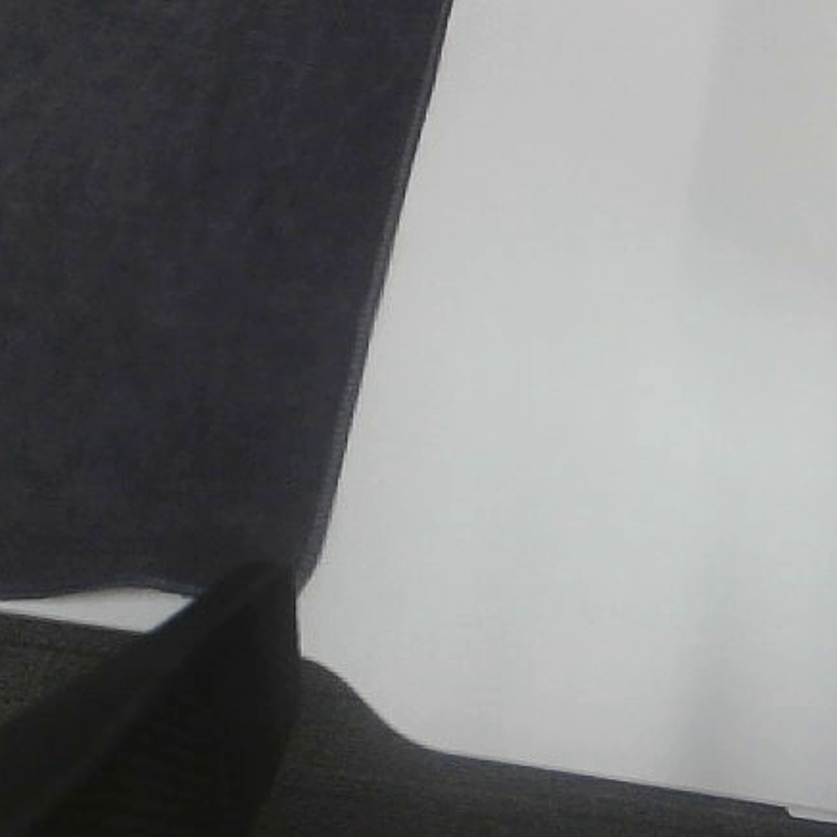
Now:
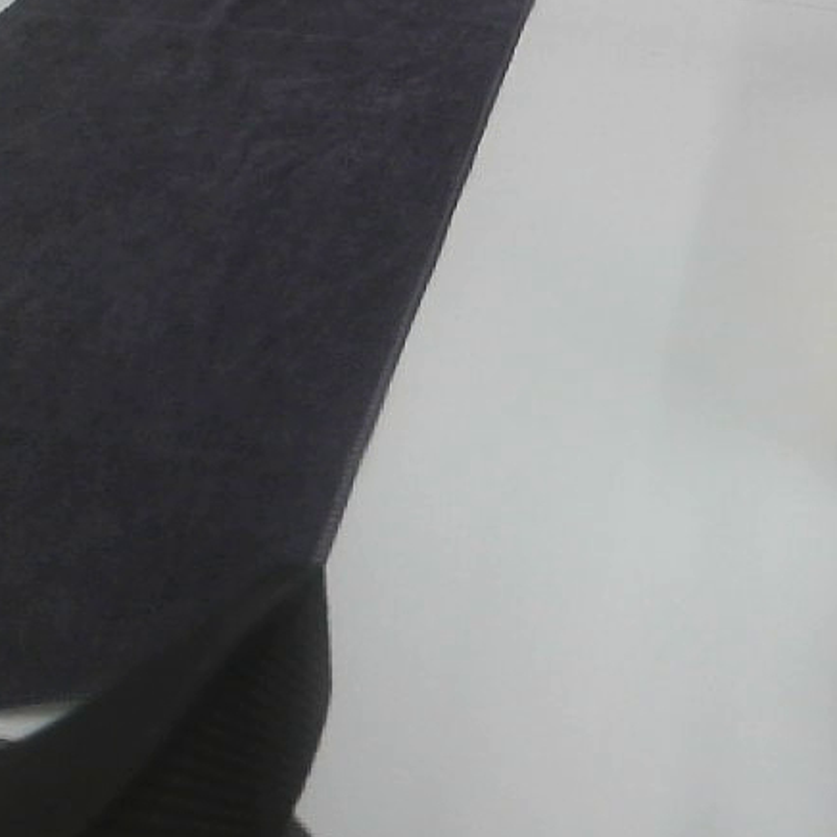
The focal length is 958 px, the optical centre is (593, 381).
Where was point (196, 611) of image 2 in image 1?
[226, 490]
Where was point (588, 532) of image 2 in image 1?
[610, 391]
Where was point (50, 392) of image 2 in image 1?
[46, 263]
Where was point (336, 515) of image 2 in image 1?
[354, 384]
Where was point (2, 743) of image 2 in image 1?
[59, 627]
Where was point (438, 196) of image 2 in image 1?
[431, 2]
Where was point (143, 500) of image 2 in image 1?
[157, 377]
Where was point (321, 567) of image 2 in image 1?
[343, 440]
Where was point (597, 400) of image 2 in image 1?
[617, 242]
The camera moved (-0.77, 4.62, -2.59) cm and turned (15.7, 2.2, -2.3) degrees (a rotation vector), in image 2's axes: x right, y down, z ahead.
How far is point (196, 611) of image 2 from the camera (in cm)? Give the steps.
Same point in image 1: (226, 490)
Lens distortion: small
Corrected for the turn = (226, 490) rotated by (-15.7, -2.2, 2.3) degrees = (145, 758)
Disparity in y = 758 − 611 = 147 px
Pixels from centre = 758 − 381 = 377 px
Depth = (focal length × move down − pixels from centre × move ahead) ÷ disparity = (958 × 4.62 − 377 × (-2.59)) ÷ 147 = (4425.96 − (-976.43)) ÷ 147 = 5402.39 ÷ 147 = 36.8 cm
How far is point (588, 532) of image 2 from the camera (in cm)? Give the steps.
Same point in image 1: (610, 391)
Lens distortion: small
Corrected for the turn = (610, 391) rotated by (-15.7, -2.2, 2.3) degrees = (567, 661)
Disparity in y = 661 − 532 = 129 px
Pixels from centre = 661 − 381 = 280 px
Depth = (focal length × move down − pixels from centre × move ahead) ÷ disparity = (958 × 4.62 − 280 × (-2.59)) ÷ 129 = (4425.96 − (-725.2)) ÷ 129 = 5151.16 ÷ 129 = 39.9 cm
